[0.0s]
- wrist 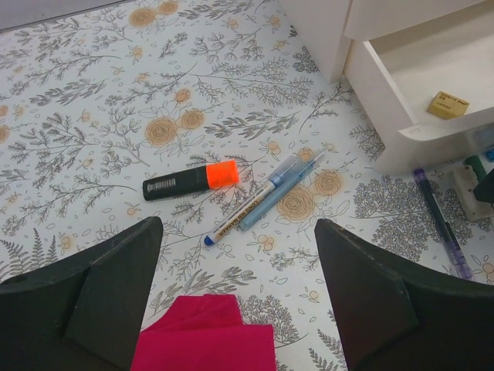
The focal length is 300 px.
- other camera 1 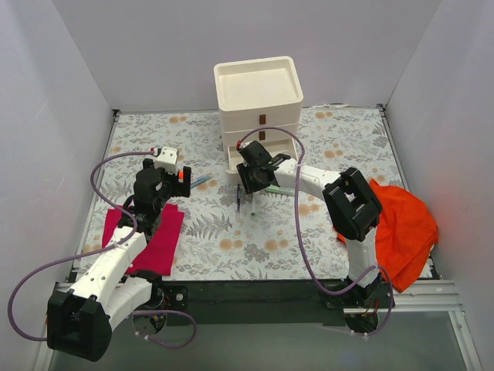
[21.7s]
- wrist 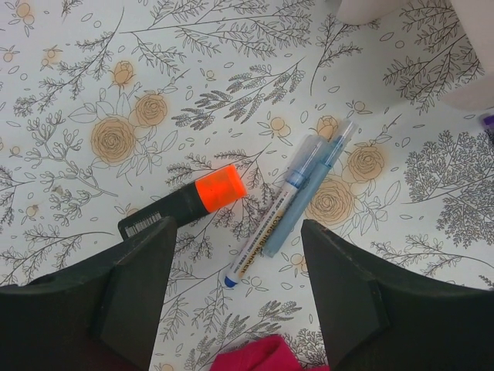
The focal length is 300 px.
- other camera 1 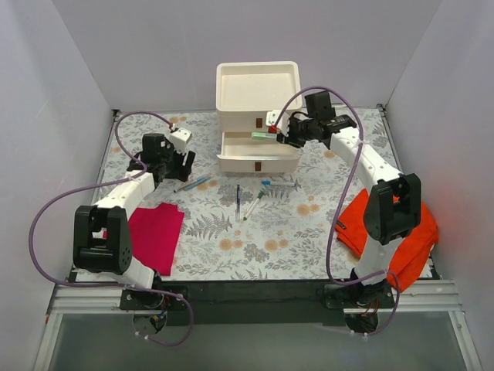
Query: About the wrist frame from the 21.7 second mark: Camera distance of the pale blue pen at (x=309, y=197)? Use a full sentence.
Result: The pale blue pen at (x=309, y=197) sits 227 millimetres from the camera.
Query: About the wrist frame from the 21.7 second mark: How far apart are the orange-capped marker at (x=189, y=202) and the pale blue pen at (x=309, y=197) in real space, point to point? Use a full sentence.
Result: The estimated distance from the pale blue pen at (x=309, y=197) to the orange-capped marker at (x=189, y=202) is 90 millimetres.
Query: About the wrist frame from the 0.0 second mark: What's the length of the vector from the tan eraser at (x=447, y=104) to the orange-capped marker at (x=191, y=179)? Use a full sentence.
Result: Measured in 3D, the distance from the tan eraser at (x=447, y=104) to the orange-capped marker at (x=191, y=179) is 283 millimetres.
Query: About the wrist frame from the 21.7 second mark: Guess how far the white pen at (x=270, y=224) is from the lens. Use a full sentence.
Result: The camera sees the white pen at (x=270, y=224) at a depth of 229 millimetres.
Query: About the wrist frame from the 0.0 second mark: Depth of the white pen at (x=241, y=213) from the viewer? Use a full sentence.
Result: The white pen at (x=241, y=213) sits 310 millimetres from the camera.
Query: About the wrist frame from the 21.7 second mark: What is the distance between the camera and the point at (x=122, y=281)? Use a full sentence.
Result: The photo places the point at (x=122, y=281) at a depth of 85 millimetres.
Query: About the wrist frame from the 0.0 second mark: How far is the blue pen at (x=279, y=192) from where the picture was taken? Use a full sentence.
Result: The distance between the lens and the blue pen at (x=279, y=192) is 314 millimetres.
